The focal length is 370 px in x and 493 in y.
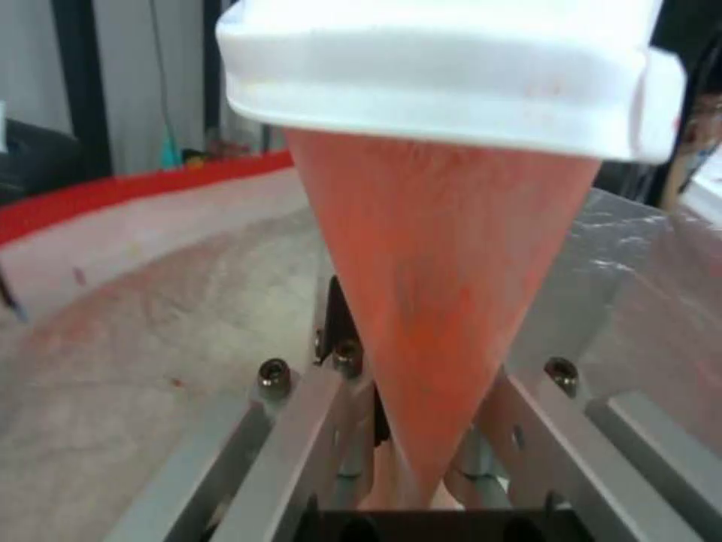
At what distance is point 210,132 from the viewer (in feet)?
3.671

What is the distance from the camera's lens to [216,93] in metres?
1.112

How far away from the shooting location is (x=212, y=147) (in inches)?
43.66

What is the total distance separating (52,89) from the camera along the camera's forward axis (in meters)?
0.623

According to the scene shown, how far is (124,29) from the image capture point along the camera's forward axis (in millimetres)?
752

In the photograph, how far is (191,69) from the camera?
3.206ft

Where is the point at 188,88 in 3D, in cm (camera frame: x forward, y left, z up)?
(97.8, 47.6, 37.4)

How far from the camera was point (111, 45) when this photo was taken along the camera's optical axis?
2.403 feet

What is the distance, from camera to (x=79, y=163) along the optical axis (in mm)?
524

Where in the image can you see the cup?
(436,300)

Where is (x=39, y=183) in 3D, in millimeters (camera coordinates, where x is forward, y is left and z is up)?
(455, 411, 85)

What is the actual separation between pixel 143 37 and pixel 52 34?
0.730ft
